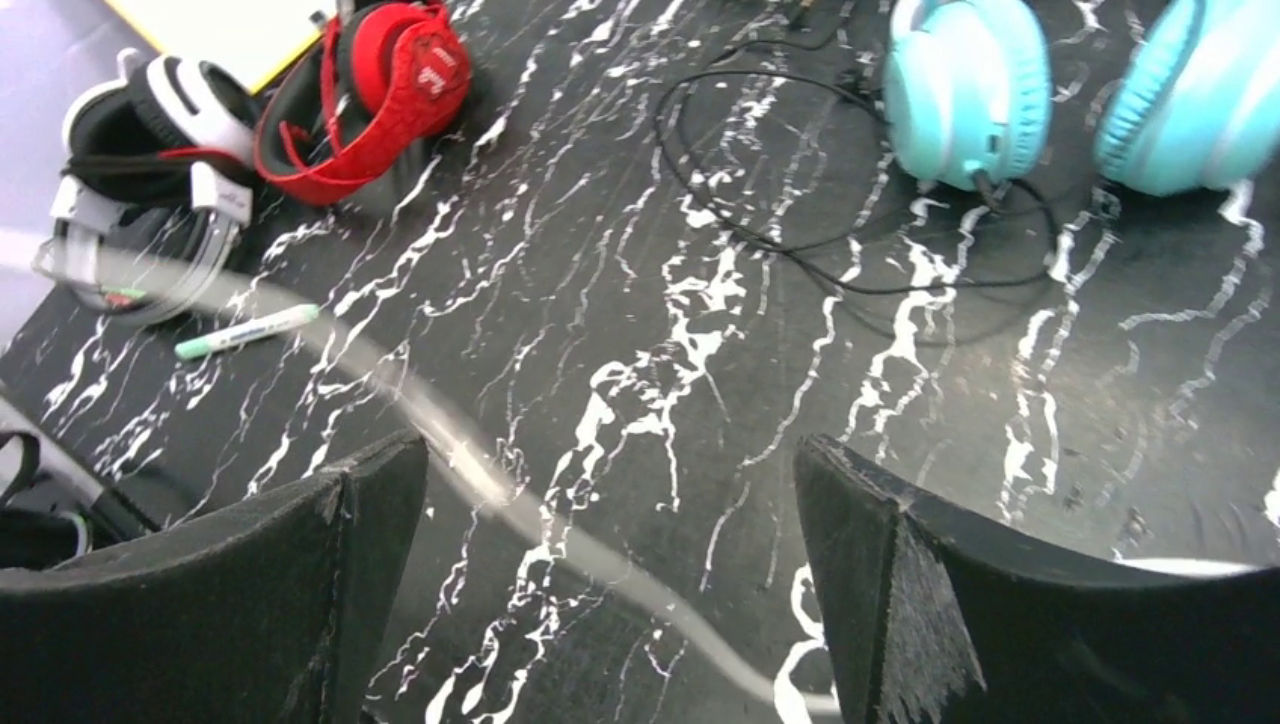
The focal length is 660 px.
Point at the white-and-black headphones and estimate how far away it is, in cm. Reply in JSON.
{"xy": [157, 127], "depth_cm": 48.1}
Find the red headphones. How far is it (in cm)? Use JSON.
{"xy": [402, 61], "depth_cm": 42.9}
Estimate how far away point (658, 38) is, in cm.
45.8
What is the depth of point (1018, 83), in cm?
26.9
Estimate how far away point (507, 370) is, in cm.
38.3
